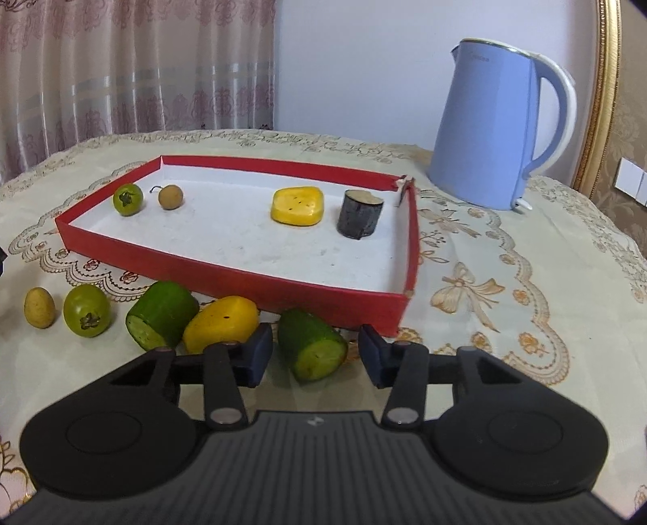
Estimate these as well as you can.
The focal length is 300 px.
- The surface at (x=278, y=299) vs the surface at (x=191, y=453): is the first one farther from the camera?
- Yes
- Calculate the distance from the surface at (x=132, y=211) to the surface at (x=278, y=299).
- ~21.2 cm
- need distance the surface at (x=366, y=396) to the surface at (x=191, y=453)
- ~11.8 cm
